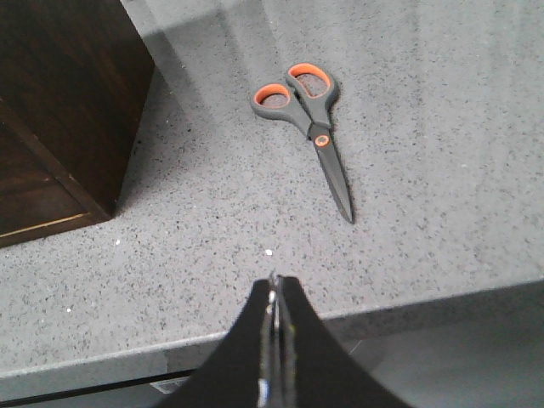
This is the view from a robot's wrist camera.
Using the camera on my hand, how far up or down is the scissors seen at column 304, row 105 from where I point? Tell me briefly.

It's 0.6 inches up.

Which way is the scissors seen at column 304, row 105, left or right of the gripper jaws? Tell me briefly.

Right, that's it.

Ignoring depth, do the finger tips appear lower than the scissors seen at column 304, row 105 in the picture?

Yes.

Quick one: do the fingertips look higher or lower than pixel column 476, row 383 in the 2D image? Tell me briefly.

In the 2D image, the fingertips appear higher than pixel column 476, row 383.

